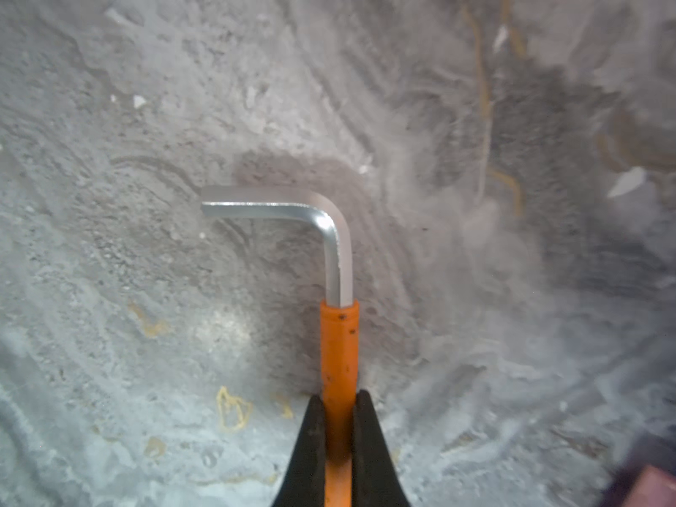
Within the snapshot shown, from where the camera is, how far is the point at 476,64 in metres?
0.088

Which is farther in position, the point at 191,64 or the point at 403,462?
the point at 403,462

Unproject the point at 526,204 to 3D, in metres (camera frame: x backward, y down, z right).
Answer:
(-0.097, -0.015, 0.063)

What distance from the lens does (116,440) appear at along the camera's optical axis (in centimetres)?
10.6

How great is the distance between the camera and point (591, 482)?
0.392 feet

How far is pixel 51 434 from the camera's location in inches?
4.10

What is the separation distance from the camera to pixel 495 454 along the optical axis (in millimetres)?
115

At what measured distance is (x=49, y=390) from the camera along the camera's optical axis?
0.101 meters

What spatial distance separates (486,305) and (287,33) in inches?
4.18

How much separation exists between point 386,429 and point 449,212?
0.262ft

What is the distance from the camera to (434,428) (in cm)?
11.1

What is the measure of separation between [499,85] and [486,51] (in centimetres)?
1.0

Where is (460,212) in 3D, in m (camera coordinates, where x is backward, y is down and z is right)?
(-0.096, -0.013, 0.041)

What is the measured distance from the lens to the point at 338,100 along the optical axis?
87mm

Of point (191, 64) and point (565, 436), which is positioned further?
point (565, 436)

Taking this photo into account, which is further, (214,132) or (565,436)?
(565,436)

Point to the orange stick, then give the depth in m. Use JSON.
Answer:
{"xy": [339, 347], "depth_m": 0.085}
